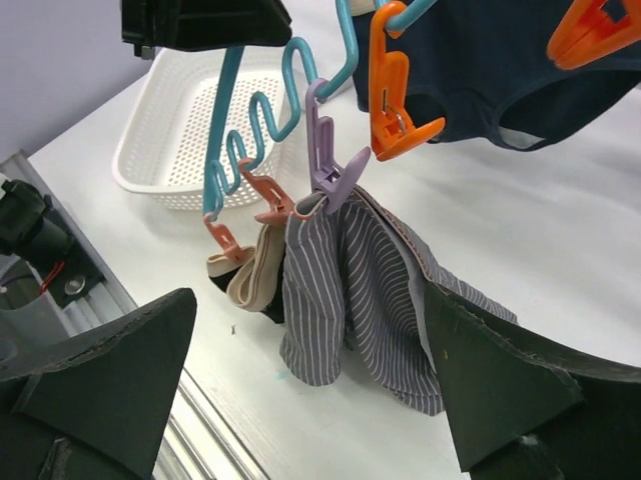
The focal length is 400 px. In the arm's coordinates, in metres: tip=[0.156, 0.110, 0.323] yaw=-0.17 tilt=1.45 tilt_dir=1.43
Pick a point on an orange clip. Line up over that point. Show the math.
Orange clip: pixel (395, 134)
Spot straight below the gripper: (372, 422)
Error right in the picture ≈ 0.038 m
Error up in the picture ≈ 0.056 m
Picture right, in the arm's axes = (cos(yaw), sin(yaw)) = (cos(-0.17), sin(-0.17)) = (0.986, -0.169)
Picture up, in the arm's axes = (-sin(yaw), cos(yaw)) = (0.169, 0.986)
Move = error right × picture right + error up × picture up = 0.038 × (0.986, -0.169) + 0.056 × (0.169, 0.986) = (0.047, 0.049) m
New position = tip + move = (0.156, 0.110) + (0.047, 0.049) = (0.203, 0.159) m
Length of the move = √(0.047² + 0.049²) = 0.068 m
Lined up before moving (within 0.02 m)? 0.068 ≥ 0.02, so no
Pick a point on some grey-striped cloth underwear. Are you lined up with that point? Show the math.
Grey-striped cloth underwear: pixel (357, 267)
Spot straight below the gripper: (372, 422)
Error right in the picture ≈ 0.010 m (measured in the arm's xy plane; from this camera angle, the point appears left of the landing spot)
Error up in the picture ≈ 0.070 m
Picture right, in the arm's axes = (cos(yaw), sin(yaw)) = (cos(-0.17), sin(-0.17)) = (0.986, -0.169)
Picture up, in the arm's axes = (-sin(yaw), cos(yaw)) = (0.169, 0.986)
Move = error right × picture right + error up × picture up = 0.010 × (0.986, -0.169) + 0.070 × (0.169, 0.986) = (0.022, 0.067) m
New position = tip + move = (0.156, 0.110) + (0.022, 0.067) = (0.178, 0.177) m
Length of the move = √(0.022² + 0.067²) = 0.071 m
Lined up (within 0.02 m)? 0.071 ≥ 0.02, so no
